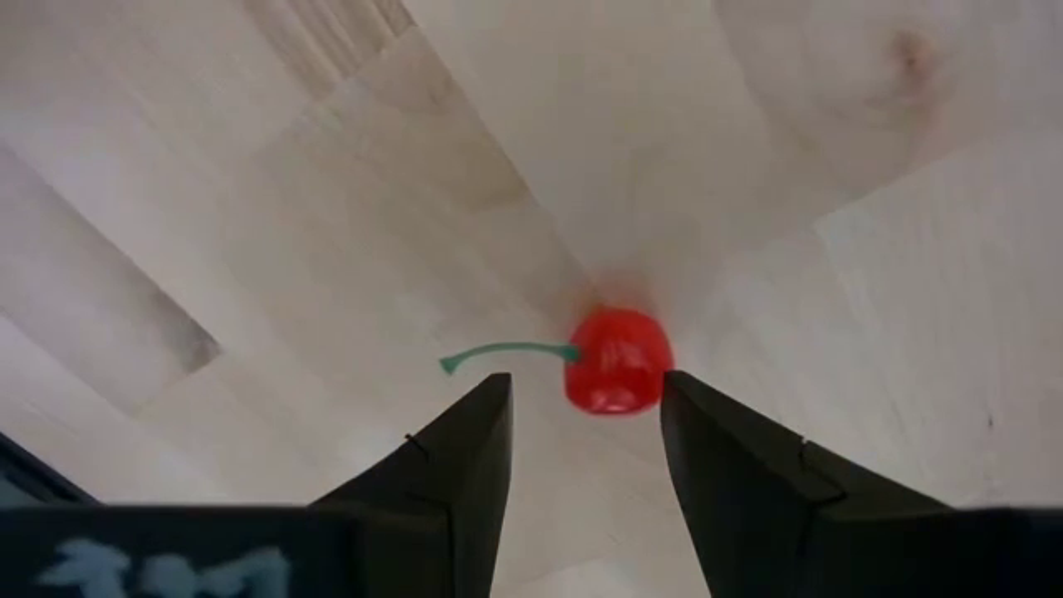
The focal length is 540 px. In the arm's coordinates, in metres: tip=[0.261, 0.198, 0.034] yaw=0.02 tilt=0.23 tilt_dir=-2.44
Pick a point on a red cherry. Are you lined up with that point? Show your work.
Red cherry: at (615, 361)
Going straight down, the gripper lands at: (598, 335)
Offset right in the picture: about 0.004 m
Offset up in the picture: about -0.004 m
Picture right, in the arm's axes = (cos(yaw), sin(yaw)) = (cos(0.02), sin(0.02)) = (1.000, 0.020)
Picture up, in the arm's axes = (-sin(yaw), cos(yaw)) = (-0.020, 1.000)
Move = offset right * picture right + offset up * picture up = 0.004 * (1.000, 0.020) + (-0.004) * (-0.020, 1.000) = (0.004, -0.004) m
New position = tip + move = (0.261, 0.198) + (0.004, -0.004) = (0.265, 0.194) m
Distance to move = sqrt(0.004^2 + (-0.004)^2) = 0.006 m
Lined up (within 0.02 m)? 0.006 < 0.02, so yes
